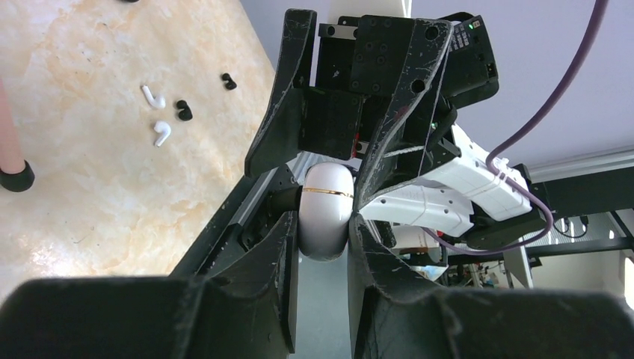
Guess the length of the charging case. A rough figure will do. Don't use digits.
Answer: Forty-one millimetres.
Can I get the width of the charging case? A rough figure will do. Don't use digits.
Answer: Twenty-one millimetres.
If I'm looking through this camera, how far away is the charging case? A rough figure will do. Don't use digits.
Answer: One hundred thirty millimetres.
